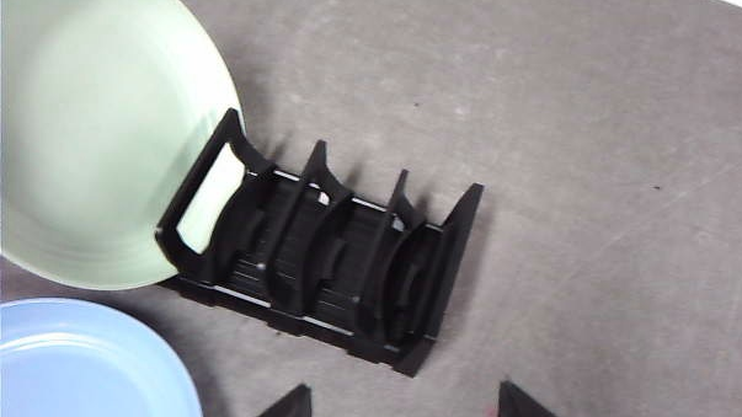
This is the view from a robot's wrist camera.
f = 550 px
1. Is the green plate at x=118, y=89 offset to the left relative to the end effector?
yes
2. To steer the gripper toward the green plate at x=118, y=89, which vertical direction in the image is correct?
up
